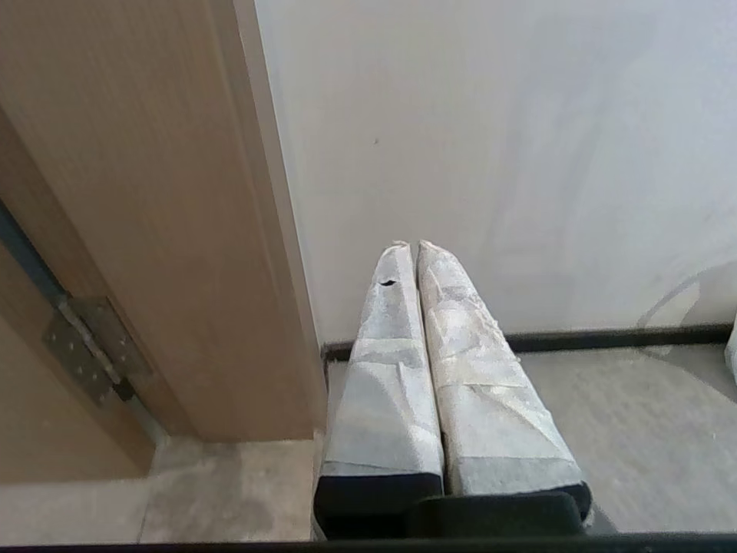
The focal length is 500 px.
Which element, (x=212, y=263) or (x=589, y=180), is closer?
(x=212, y=263)

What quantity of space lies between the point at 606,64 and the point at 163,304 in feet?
1.83

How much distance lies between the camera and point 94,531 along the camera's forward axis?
2.302 ft

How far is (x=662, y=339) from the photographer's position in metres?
0.90

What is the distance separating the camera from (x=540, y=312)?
844 mm

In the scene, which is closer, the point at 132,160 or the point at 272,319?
the point at 132,160

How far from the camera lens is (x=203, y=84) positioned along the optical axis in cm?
38.5

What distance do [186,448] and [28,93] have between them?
0.58 meters

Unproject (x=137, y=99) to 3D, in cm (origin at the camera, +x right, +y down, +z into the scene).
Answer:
(-18.2, -13.9, 39.0)

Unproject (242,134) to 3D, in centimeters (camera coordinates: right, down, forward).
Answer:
(-10.5, -11.9, 41.7)

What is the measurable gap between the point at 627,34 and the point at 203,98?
0.44 meters

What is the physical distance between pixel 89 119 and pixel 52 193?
10.4 centimetres

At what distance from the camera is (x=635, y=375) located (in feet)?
2.81

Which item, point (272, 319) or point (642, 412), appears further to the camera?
point (642, 412)

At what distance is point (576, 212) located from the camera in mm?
688

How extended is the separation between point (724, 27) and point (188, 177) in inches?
22.21

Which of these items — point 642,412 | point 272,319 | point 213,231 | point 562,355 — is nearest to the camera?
point 213,231

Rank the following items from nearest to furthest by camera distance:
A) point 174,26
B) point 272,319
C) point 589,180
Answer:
point 174,26, point 272,319, point 589,180

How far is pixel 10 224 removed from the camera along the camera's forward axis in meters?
0.49

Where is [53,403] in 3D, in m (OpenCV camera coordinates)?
(-0.378, 0.153, 0.590)

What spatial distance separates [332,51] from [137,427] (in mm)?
588

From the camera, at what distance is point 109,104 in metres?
0.39

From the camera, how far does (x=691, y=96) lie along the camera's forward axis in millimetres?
569
